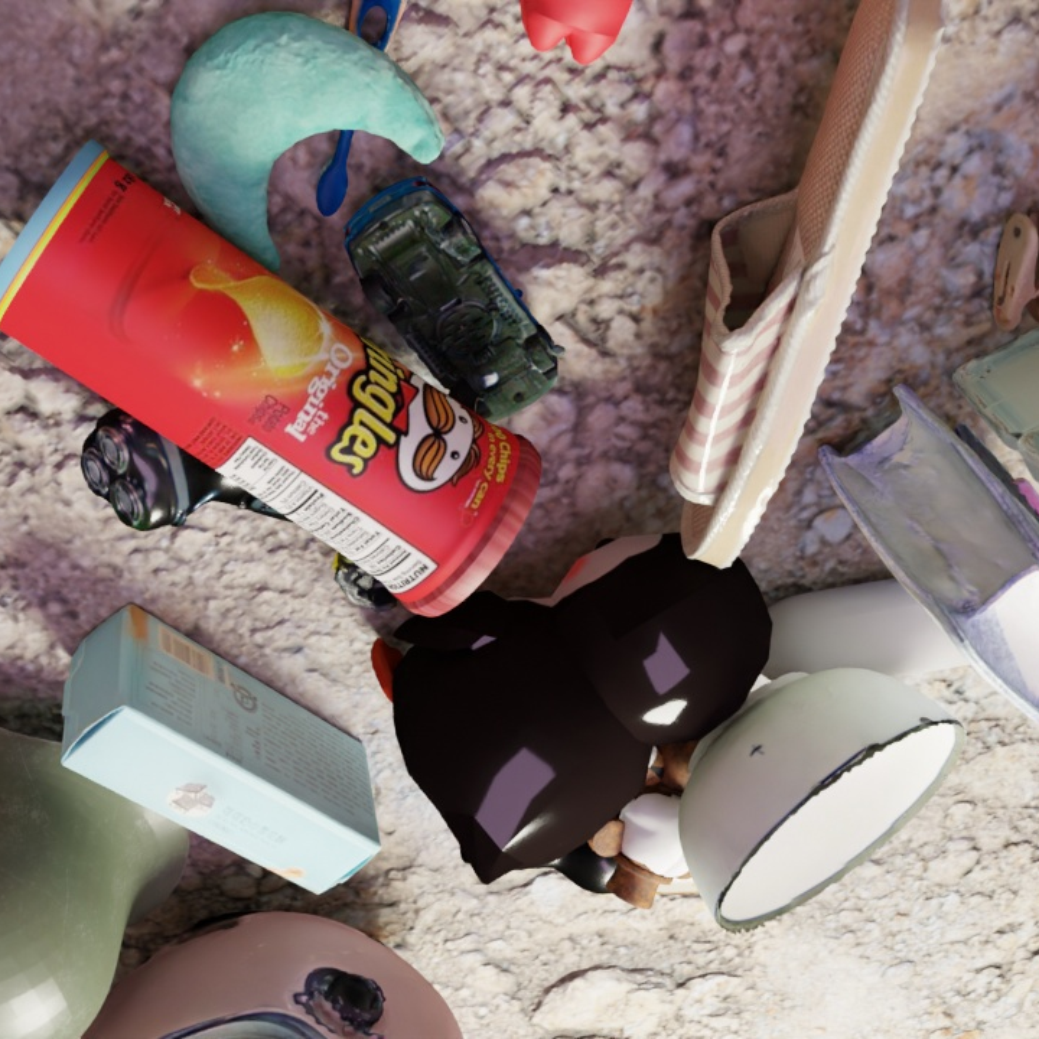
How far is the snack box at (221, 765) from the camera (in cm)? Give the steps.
Opposite edges: (66, 681), (380, 844)
True size ≈ 18.1 cm
Apparent size = √((380 - 66)² + (844 - 681)²) = 354 px
Focal length ≈ 1320 px
Depth = focal length · true size / apparent size = 1320 · 18.1 / 354 = 67.5 cm
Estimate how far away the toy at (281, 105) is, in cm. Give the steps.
Opposite edges: (189, 197), (388, 57)
True size ≈ 9.3 cm
Apparent size = √((388 - 189)² + (197 - 57)²) = 243 px
Depth = focal length · true size / apparent size = 1320 · 9.3 / 243 = 50.5 cm
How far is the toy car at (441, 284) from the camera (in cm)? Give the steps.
Opposite edges: (372, 195), (527, 406)
True size ≈ 11.0 cm
Apparent size = √((527 - 372)² + (406 - 195)²) = 262 px
Depth = focal length · true size / apparent size = 1320 · 11.0 / 262 = 55.4 cm
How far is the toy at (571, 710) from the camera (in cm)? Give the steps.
Opposite edges: (404, 763), (771, 621)
True size ≈ 19.1 cm
Apparent size = √((771 - 404)² + (763 - 621)²) = 394 px
Depth = focal length · true size / apparent size = 1320 · 19.1 / 394 = 64.0 cm
